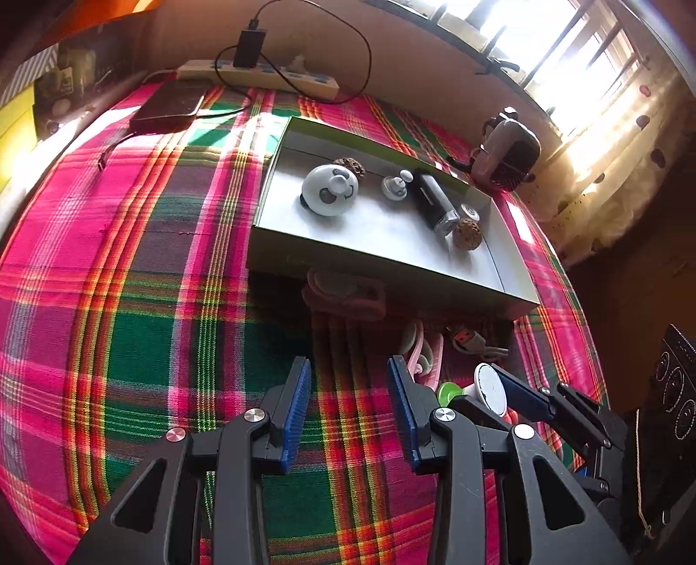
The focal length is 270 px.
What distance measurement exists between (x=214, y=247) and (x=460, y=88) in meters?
0.594

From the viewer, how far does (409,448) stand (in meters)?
0.071

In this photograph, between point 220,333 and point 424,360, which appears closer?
point 220,333

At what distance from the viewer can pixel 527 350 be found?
21.7 cm

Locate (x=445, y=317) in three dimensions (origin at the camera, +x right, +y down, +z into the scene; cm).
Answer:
(7.2, 1.6, 19.0)

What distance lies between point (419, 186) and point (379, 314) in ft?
0.497

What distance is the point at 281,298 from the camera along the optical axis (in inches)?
5.82

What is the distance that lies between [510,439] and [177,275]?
0.170 meters

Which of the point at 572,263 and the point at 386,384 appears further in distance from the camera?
the point at 572,263

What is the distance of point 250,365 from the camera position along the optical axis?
0.406ft

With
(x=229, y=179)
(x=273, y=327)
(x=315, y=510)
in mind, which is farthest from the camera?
(x=229, y=179)

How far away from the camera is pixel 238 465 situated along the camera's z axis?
0.055 meters

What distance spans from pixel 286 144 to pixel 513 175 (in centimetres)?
36.5

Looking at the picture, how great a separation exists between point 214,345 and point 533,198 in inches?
35.67

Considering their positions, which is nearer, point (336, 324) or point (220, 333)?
point (220, 333)

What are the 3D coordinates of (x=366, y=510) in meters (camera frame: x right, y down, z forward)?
(0.010, 0.110, 0.105)

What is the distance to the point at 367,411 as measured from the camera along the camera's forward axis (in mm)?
134

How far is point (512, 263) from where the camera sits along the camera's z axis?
0.773ft

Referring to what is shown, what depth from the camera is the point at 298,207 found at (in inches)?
7.31

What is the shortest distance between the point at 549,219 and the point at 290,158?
798 mm

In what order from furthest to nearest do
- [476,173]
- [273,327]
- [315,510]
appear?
[476,173] > [273,327] > [315,510]

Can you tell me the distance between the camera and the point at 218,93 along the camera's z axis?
24.8cm

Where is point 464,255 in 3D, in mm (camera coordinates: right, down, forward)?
(113, -39, 241)
